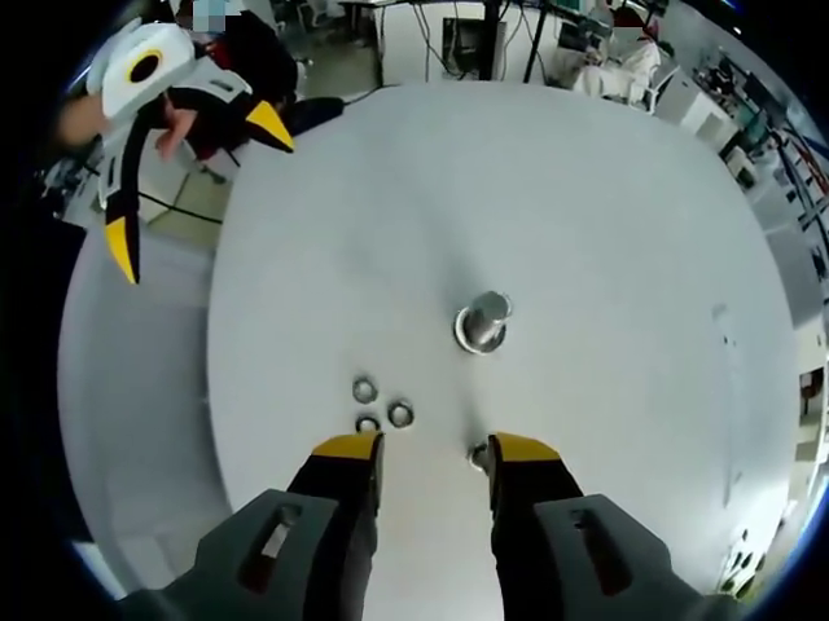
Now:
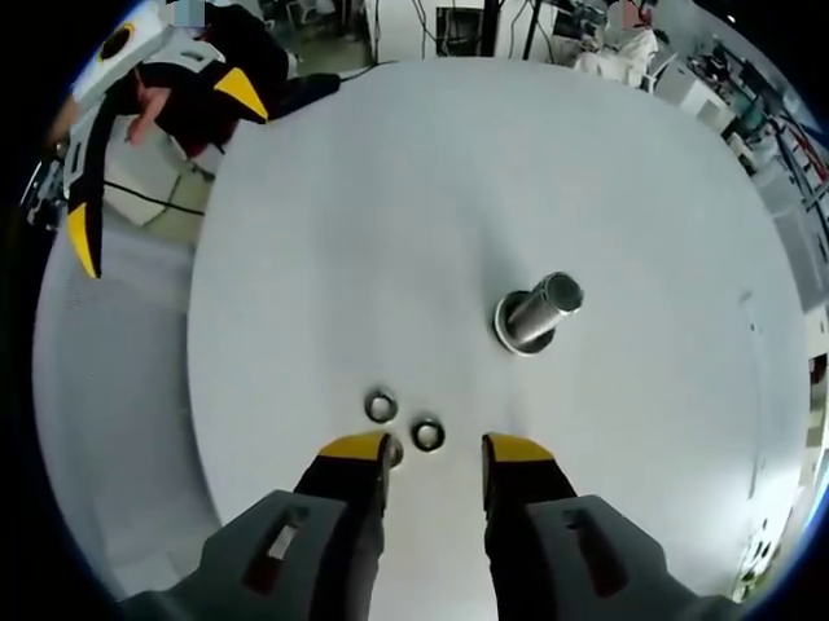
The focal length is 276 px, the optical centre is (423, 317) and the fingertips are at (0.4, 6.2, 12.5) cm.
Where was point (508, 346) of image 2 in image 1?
[465, 346]
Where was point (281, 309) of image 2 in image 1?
[287, 312]
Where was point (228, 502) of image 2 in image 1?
[237, 485]
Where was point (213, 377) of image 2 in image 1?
[229, 369]
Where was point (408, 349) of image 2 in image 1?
[386, 347]
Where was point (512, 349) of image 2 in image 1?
[468, 349]
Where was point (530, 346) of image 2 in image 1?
[484, 346]
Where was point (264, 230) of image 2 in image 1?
[276, 243]
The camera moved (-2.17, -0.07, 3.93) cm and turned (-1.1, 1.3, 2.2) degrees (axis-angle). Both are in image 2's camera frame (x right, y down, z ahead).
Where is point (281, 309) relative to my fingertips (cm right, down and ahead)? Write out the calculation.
In image 1: (287, 312)
Lens distortion: small
Without the rotation = (287, 312) rotated by (1.1, -1.3, -2.2) degrees = (279, 312)
Parallax in y = 312 - 309 = 3 px, too small to triangulate
Depth ≈ 16.8 cm
Right of the camera ≈ -9.6 cm
Down from the camera ≈ -0.5 cm
Offset = (right, down, depth) - fingertips = (-9.6, -0.5, 16.8) - (0.4, 6.2, 12.5) = (-10.0, -6.7, 4.3) cm
Between the fingers? no
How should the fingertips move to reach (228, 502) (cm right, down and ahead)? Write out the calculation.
In image 1: (237, 485)
Lens distortion: too large to triangulate
Depth ≈ 13.1 cm
Right of the camera ≈ -14.7 cm
Down from the camera ≈ 13.9 cm
Offset = (right, down, depth) - fingertips = (-14.7, 13.9, 13.1) - (0.4, 6.2, 12.5) = (-15.1, 7.7, 0.6) cm
Between the fingers? no
